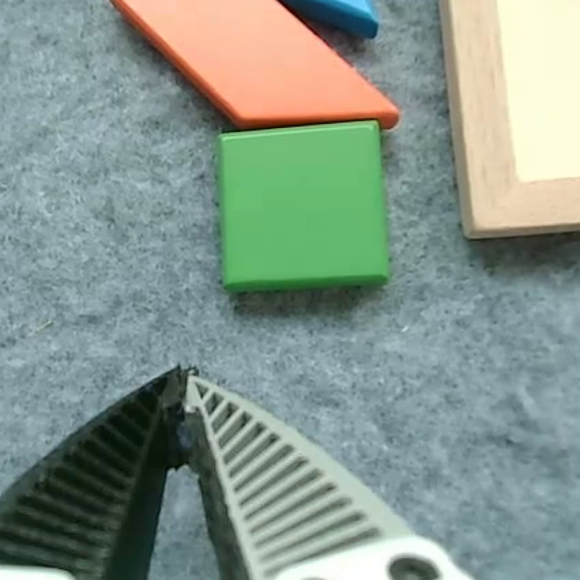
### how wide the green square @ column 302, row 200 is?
3.4 cm

